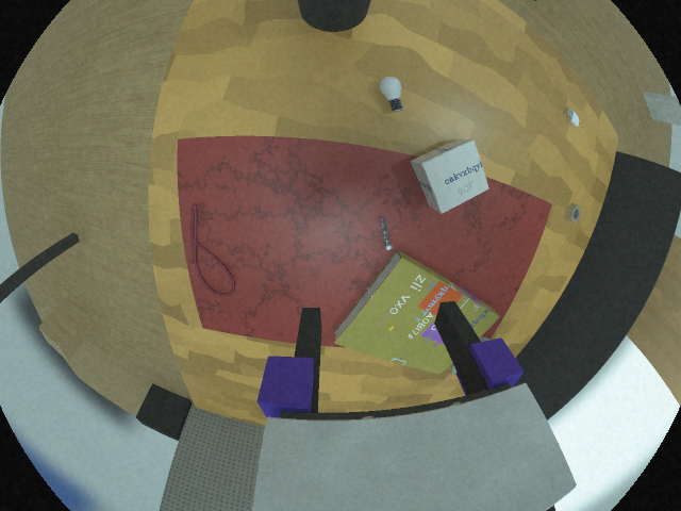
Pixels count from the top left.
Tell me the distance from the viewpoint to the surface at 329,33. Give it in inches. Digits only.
5.9
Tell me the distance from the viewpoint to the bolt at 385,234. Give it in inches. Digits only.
9.3
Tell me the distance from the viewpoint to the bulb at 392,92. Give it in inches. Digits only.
6.5
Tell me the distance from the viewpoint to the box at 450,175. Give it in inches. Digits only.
7.3
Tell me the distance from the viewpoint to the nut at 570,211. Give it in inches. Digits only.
8.8
